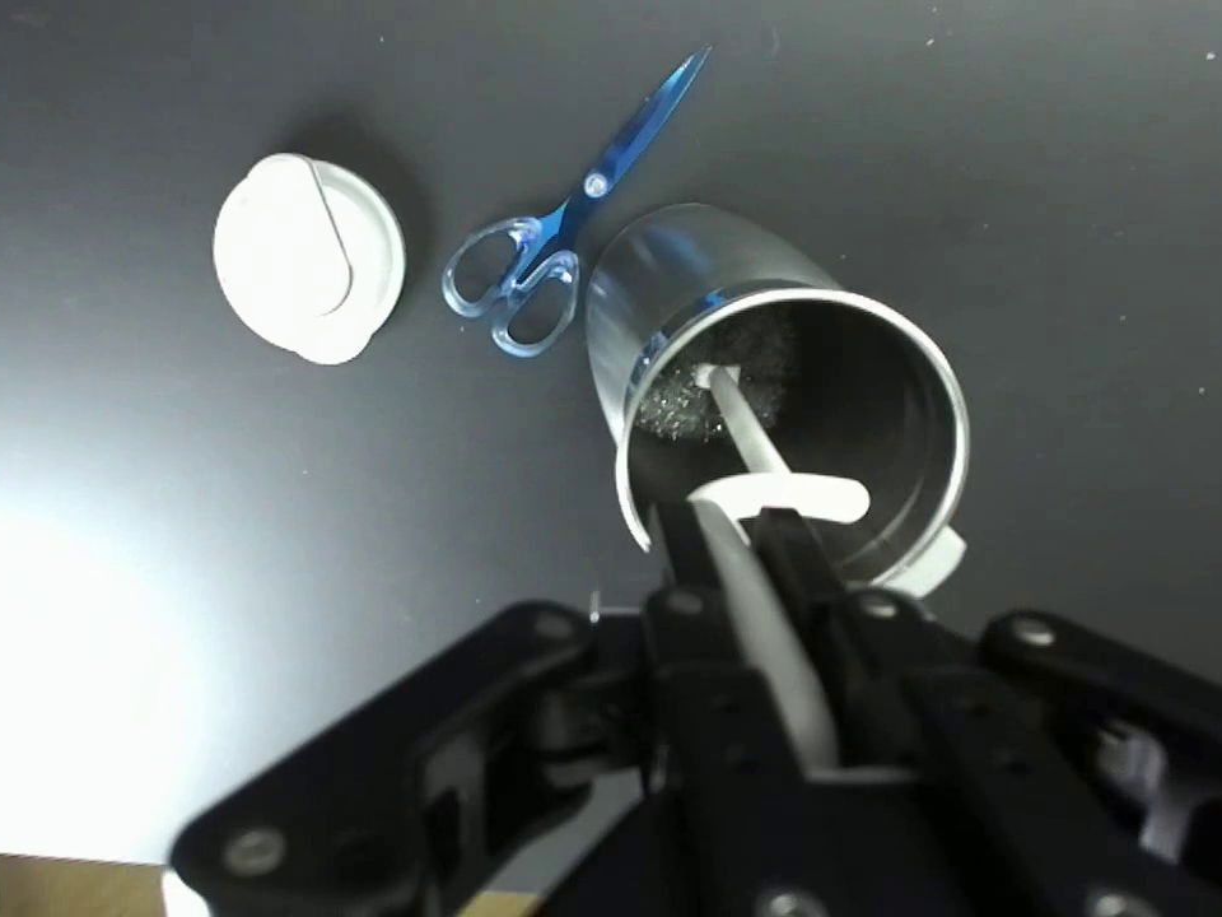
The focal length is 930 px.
Question: How wide does the round white lid measure in inches?
Answer: approx. 3.5 inches

Question: Depth to the black table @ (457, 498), please. I need it in inches.
Answer: approx. 19.0 inches

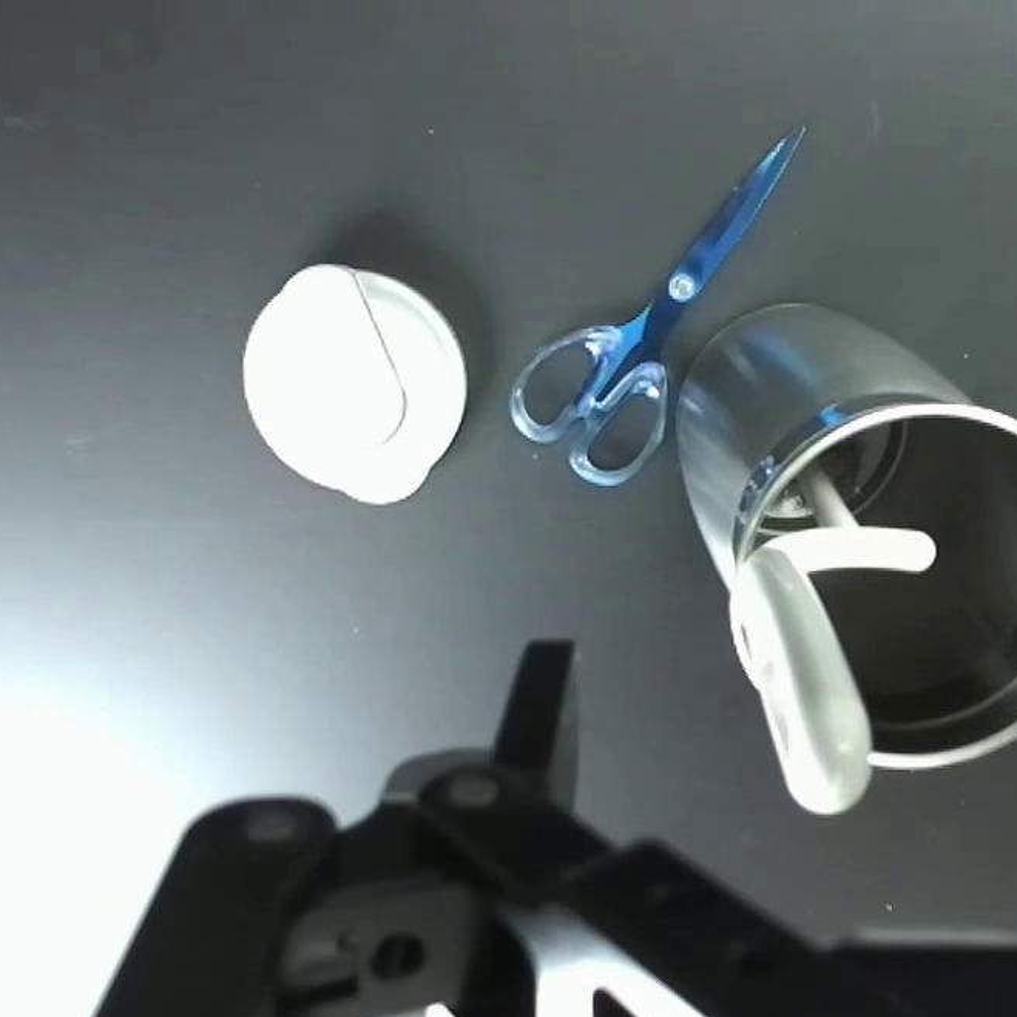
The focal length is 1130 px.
Question: How wide does the white round lid measure in inches?
Answer: approx. 3.5 inches

Question: Depth to the white round lid, please. I need it in inches.
Answer: approx. 17.7 inches

